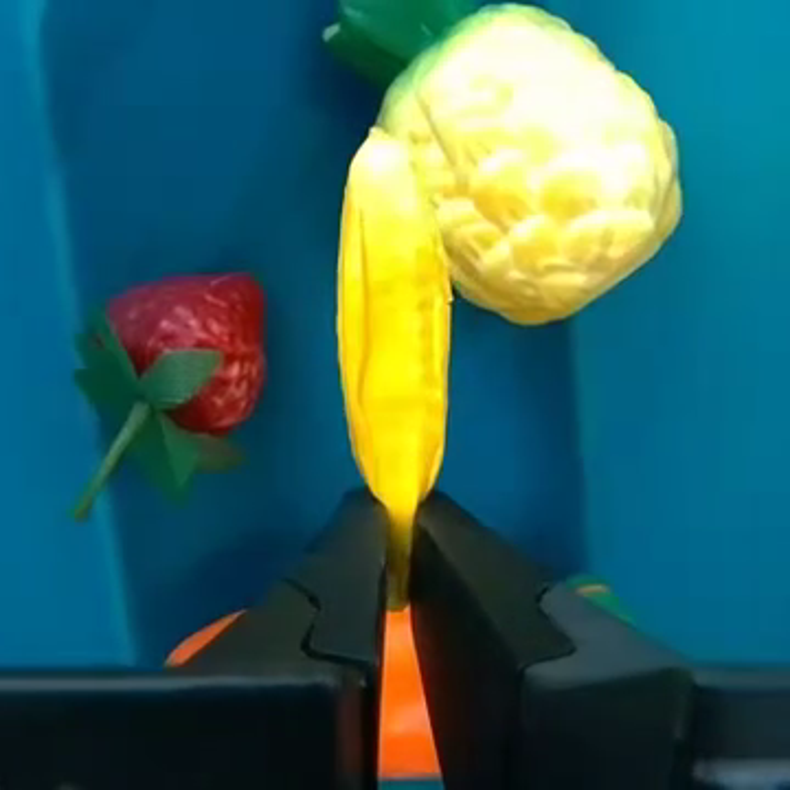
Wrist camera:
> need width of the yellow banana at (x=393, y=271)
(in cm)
1.4 centimetres
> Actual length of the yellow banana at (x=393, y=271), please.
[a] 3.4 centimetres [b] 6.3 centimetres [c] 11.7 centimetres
b
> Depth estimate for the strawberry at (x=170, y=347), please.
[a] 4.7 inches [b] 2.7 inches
a
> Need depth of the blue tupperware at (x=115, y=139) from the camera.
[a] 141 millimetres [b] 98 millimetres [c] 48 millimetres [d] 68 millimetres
a
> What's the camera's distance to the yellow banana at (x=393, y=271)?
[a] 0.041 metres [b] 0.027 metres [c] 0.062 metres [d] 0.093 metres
d
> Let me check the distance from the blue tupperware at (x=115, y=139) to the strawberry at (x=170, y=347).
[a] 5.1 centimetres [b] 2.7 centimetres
a
